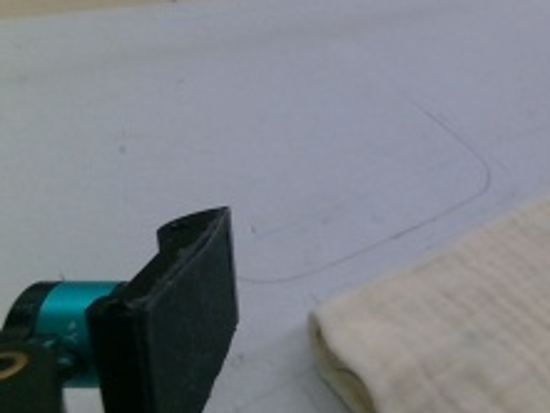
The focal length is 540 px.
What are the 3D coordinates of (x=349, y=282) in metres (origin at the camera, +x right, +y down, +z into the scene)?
(0.027, 0.027, 0.194)

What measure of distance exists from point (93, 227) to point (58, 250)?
14 millimetres

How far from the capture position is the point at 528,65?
33.6 centimetres

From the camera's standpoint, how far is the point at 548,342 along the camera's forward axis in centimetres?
17.6

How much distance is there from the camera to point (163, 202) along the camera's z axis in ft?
0.720

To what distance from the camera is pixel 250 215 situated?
21.7cm

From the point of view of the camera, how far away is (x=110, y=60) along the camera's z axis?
0.297 metres

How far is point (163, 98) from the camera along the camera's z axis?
0.900 ft

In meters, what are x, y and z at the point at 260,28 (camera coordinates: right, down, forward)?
(-0.008, -0.109, 0.340)

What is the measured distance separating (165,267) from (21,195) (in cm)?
15.8

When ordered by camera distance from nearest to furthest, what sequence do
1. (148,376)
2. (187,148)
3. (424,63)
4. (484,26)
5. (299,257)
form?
(148,376), (299,257), (187,148), (424,63), (484,26)

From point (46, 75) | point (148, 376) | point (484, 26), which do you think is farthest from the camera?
point (484, 26)

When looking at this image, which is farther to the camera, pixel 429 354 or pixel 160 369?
pixel 429 354

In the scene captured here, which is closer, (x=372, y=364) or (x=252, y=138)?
(x=372, y=364)

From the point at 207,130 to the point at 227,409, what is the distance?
137mm

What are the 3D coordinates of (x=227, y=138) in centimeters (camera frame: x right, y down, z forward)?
(-2.0, -3.1, 25.4)

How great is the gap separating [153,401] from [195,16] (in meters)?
0.311

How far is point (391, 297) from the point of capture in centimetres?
18.7

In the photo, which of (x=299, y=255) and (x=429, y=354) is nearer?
(x=429, y=354)

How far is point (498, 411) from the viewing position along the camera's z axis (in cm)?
15.7

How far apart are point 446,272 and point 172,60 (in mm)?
188

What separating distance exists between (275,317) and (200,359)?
0.096 metres

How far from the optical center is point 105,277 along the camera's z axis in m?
0.191
